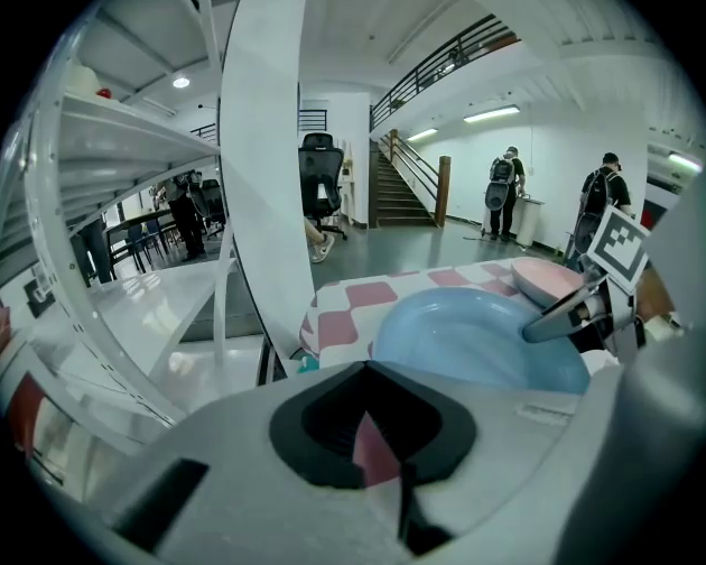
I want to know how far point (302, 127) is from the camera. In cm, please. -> 417.4 cm
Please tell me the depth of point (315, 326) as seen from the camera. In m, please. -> 0.347 m
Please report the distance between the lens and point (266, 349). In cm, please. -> 78.2 cm
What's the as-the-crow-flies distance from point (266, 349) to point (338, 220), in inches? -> 109.7 in
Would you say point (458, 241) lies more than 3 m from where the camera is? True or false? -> false
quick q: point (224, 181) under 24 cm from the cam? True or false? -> false
